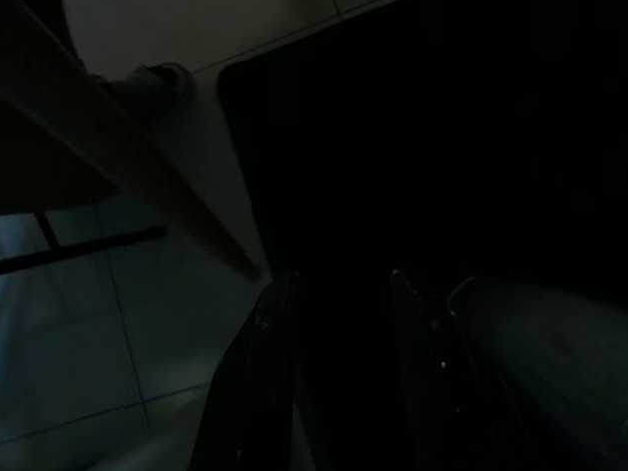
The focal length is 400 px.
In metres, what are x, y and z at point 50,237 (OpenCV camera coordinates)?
(-0.415, 0.004, 0.629)

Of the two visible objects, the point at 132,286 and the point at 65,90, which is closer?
the point at 65,90

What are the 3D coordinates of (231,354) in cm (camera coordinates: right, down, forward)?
(-1.6, 2.3, 7.7)

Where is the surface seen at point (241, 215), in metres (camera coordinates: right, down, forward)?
(-0.141, -0.039, 0.781)

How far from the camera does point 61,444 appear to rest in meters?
0.813

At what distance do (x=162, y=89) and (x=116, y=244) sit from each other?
1.017 ft

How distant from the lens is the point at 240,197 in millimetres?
784

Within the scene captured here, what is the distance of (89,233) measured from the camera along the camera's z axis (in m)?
0.822

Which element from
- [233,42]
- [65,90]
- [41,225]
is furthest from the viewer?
[233,42]

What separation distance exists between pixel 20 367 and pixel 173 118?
24.23 inches

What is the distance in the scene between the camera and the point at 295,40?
31.21 inches

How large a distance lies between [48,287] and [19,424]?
0.291 meters

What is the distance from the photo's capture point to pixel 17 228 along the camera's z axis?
853 mm

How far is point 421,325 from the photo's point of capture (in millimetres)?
79

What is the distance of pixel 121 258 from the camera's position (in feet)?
2.667

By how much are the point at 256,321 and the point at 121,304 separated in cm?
82.0

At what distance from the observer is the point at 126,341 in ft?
2.621

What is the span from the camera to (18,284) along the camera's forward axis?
0.853 m

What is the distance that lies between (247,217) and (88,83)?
50.8cm

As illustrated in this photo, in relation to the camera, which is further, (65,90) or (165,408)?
(165,408)

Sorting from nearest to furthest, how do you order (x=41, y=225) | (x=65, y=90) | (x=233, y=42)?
(x=65, y=90)
(x=41, y=225)
(x=233, y=42)

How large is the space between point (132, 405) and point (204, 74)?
680 mm
